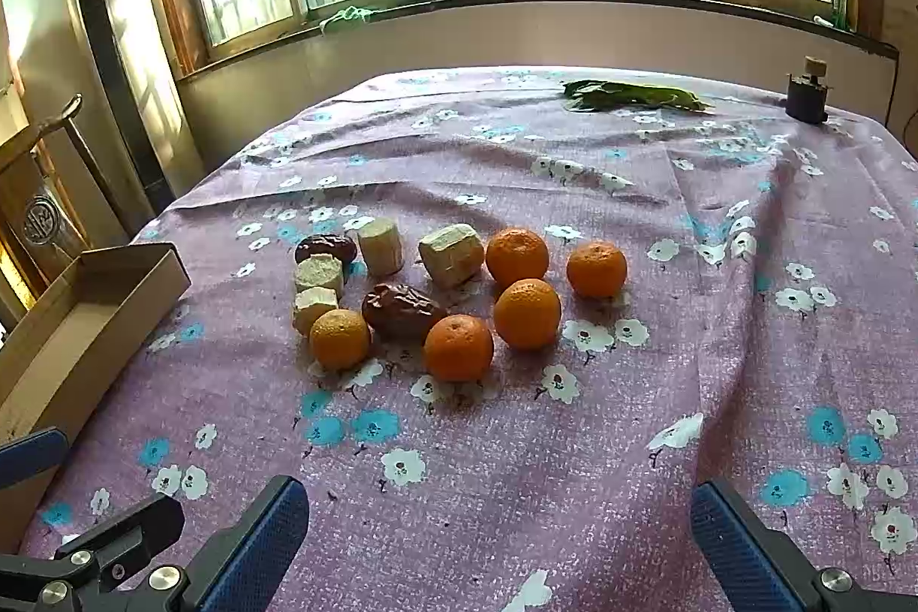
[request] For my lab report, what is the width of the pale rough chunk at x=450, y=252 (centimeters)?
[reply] 3.6 cm
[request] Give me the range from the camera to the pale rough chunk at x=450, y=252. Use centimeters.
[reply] 26.2 cm
